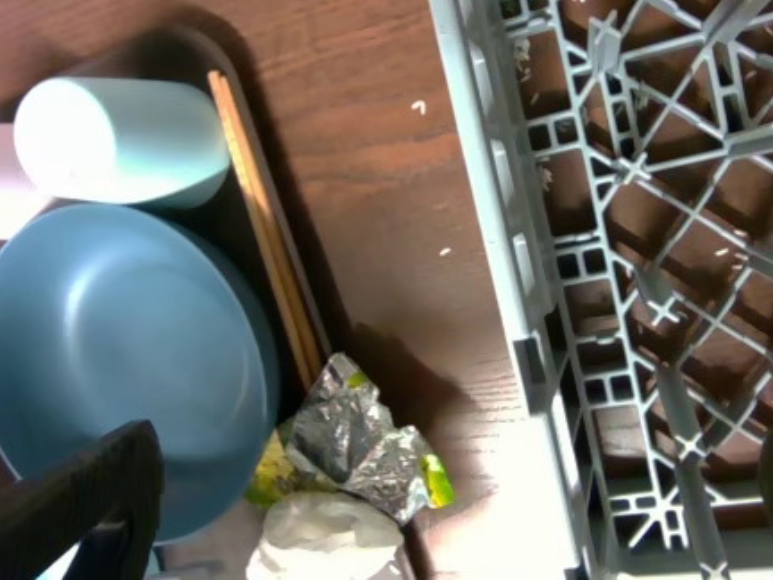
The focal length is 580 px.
Say whether the large square grey plastic rack at [757, 204] is left of the gripper. Return a boolean.

false

Determine if the end effector, advanced 11 inches along its pointing direction, would still be short of the large square grey plastic rack at [757, 204]. Return a boolean.

false

